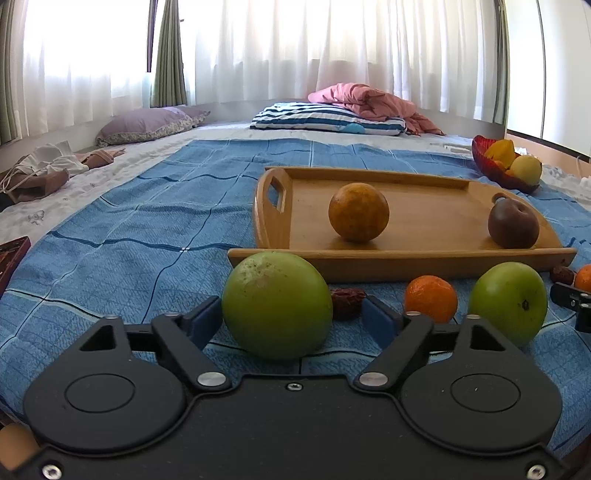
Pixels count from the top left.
**Question:** Tell me how far it is between the wooden tray at (436, 207) and the tangerine at (430, 298). Report lengths in cm.
**Answer:** 22.7 cm

**Question:** Estimate the real-world distance between the dark brown fruit at (512, 225) and the orange fruit at (358, 212). Report lengths in cm.
**Answer:** 17.2 cm

**Question:** Find the true width of the large green fruit at (277, 305). Report lengths in cm.
**Answer:** 5.6 cm

**Question:** I'd like to know the width of the orange fruit at (358, 212). Report lengths in cm.
**Answer:** 5.1 cm

**Question:** When you look at this photo, can you tell me which of the two, the wooden tray or the tangerine, is positioned farther away from the camera that took it?
**Answer:** the wooden tray

